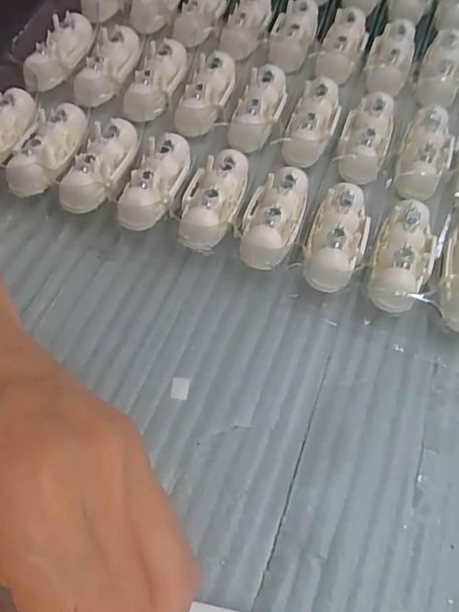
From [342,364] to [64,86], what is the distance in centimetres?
22.7

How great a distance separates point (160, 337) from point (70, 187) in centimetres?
8.4

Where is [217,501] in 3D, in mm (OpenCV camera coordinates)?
(-5, 74, 196)

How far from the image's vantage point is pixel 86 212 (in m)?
0.253

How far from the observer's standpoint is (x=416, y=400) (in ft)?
0.738

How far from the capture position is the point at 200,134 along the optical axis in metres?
0.296

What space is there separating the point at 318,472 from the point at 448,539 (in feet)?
0.166

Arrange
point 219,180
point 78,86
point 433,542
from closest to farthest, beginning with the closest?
1. point 433,542
2. point 219,180
3. point 78,86

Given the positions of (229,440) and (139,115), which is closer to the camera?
(229,440)

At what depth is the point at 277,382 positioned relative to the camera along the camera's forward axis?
0.736ft

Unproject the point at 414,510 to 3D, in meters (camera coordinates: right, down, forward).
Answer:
(0.068, 0.076, 0.198)

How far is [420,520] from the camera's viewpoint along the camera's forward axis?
196 mm

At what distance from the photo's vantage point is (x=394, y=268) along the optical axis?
0.777ft

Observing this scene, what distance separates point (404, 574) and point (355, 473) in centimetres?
3.7

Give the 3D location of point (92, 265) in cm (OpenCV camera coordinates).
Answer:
(-6.6, -1.9, 25.1)

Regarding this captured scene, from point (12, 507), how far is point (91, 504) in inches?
0.75

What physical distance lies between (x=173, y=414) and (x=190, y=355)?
2.7 cm

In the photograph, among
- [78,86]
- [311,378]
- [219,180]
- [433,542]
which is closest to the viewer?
[433,542]

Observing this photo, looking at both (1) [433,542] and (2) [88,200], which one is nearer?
(1) [433,542]

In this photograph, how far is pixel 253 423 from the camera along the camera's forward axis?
0.214 metres

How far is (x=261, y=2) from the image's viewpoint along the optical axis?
13.88 inches

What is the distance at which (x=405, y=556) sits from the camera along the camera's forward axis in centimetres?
18.9

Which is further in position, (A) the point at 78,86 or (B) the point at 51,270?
(A) the point at 78,86
